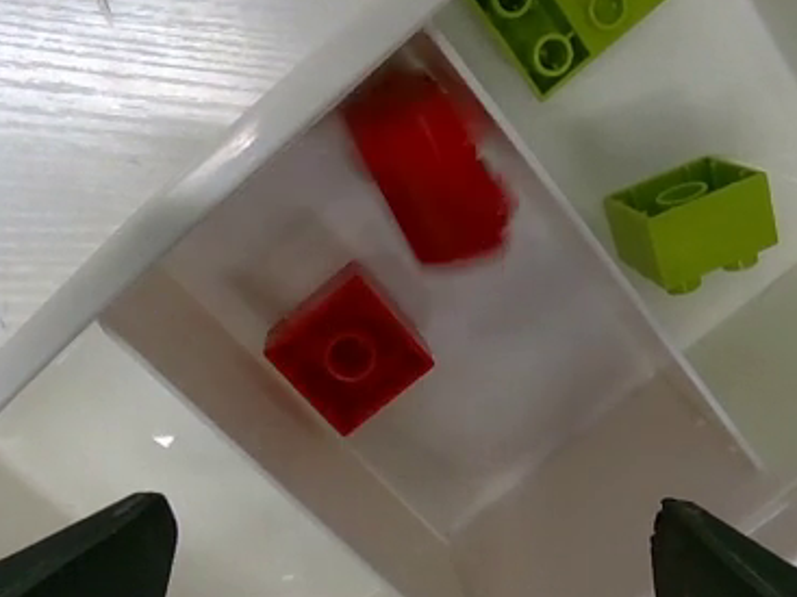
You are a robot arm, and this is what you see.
- From the camera's viewpoint, would 'go left of the rounded red brick at [428, 157]' be a good hint for finding the green bricks?
- No.
- On the horizontal interval spanning the centers of the green bricks and the rounded red brick at [428, 157], which end, left or right, is the green bricks at?
- Right.
- After spinning the image half a turn, is the wide tray at [129, 270] on the left-hand side?
- No.
